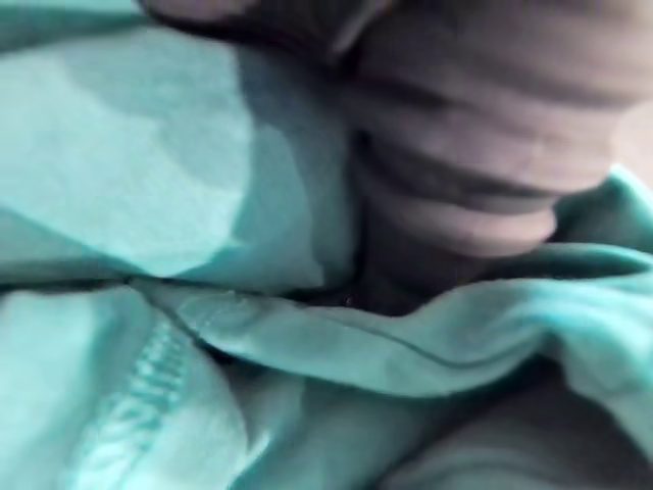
The camera is separated from point (350, 441) by 66 mm.
Seen from the camera, point (136, 158) lies at a depth of 71 mm.
Along the camera's viewing axis, point (143, 234) is 73 mm out.
The z-distance from the camera to point (505, 243) is 71 mm.
Straight-line distance, point (127, 422) to point (157, 346): 14 mm.
Point (127, 422) sits 55 mm from the camera.
